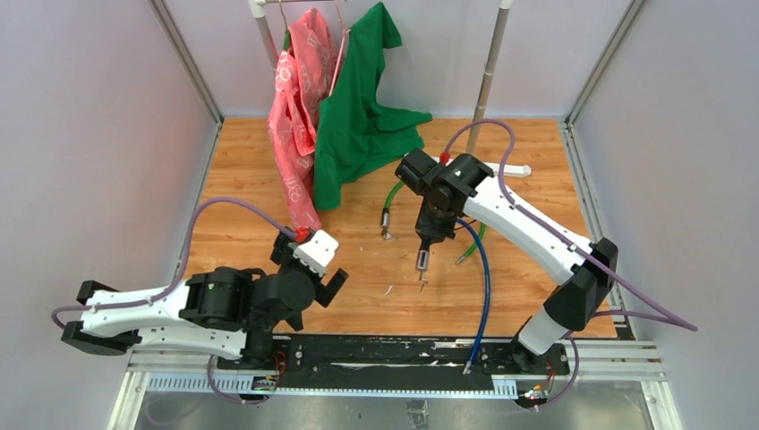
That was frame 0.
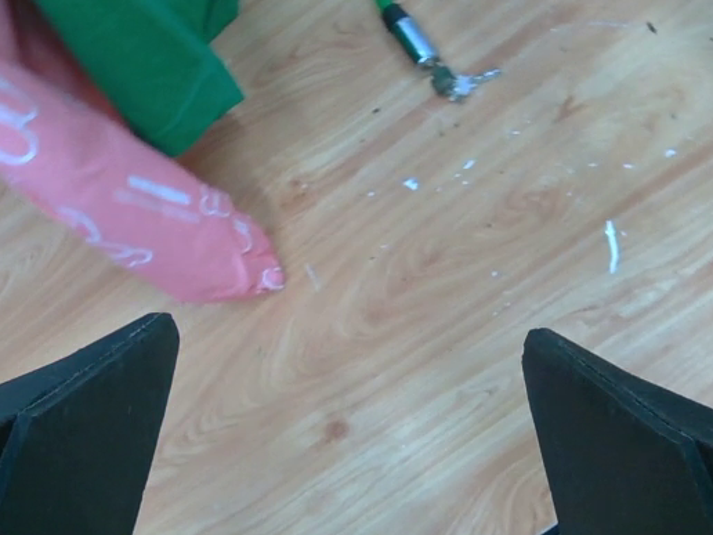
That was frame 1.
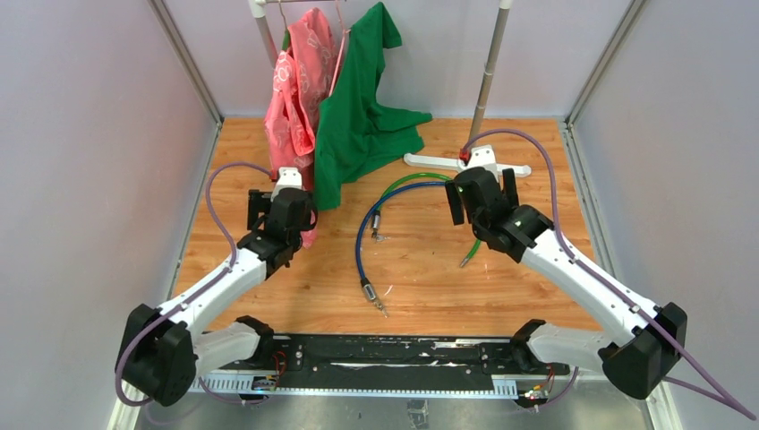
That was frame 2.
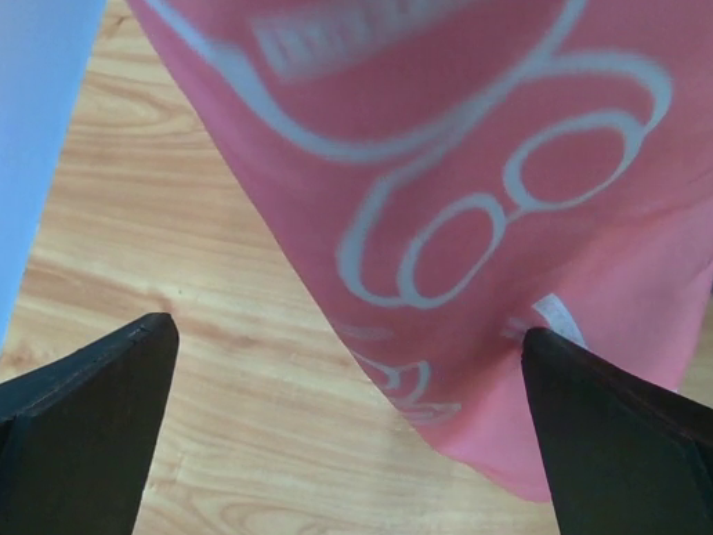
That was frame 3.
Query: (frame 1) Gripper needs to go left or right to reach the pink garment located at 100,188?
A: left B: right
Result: A: left
